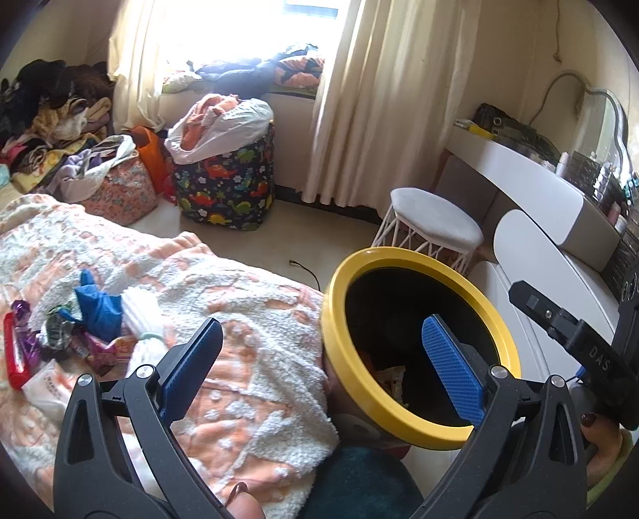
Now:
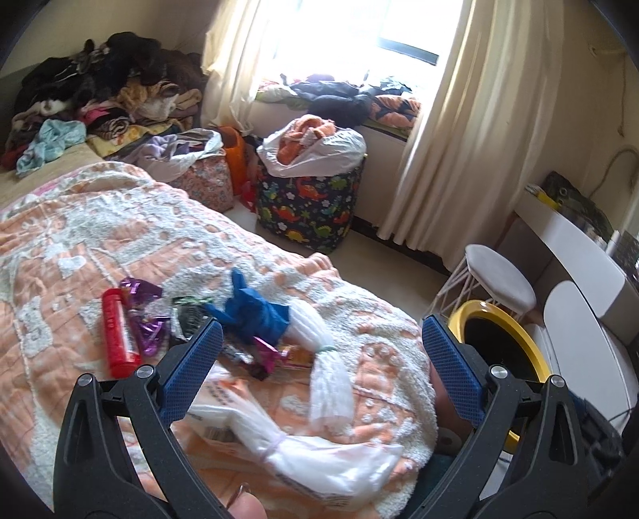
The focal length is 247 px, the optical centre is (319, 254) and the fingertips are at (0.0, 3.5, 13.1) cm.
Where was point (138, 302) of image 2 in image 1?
[21, 320]
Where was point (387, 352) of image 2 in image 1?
[240, 331]
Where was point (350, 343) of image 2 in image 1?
[196, 326]
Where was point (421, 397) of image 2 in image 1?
[288, 385]
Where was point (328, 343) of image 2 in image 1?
[150, 329]
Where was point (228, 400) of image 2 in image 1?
[58, 394]
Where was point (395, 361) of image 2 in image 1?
[250, 341]
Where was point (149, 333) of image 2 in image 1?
[31, 346]
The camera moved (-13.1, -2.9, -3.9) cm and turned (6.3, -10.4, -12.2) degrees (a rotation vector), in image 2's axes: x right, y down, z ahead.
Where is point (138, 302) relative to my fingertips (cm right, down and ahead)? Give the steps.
Match in image 1: (21, 320)
Lens distortion: too large to triangulate
Depth: about 18.3 cm
Right of the camera: about -17.0 cm
Down from the camera: about 4.6 cm
From the fingertips = (right, down, depth) - fingertips = (-17.0, 4.6, 18.3) - (0.0, 3.5, 13.1) = (-17.0, 1.1, 5.2) cm
Would the fingertips close on that exact spot? no
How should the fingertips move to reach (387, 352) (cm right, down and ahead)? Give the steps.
Match in image 1: (240, 331)
Lens distortion: too large to triangulate
Depth: about 26.2 cm
Right of the camera: about 8.0 cm
Down from the camera: about 11.5 cm
From the fingertips = (right, down, depth) - fingertips = (8.0, 11.5, 26.2) - (0.0, 3.5, 13.1) = (8.0, 8.0, 13.1) cm
Would the fingertips close on that exact spot? no
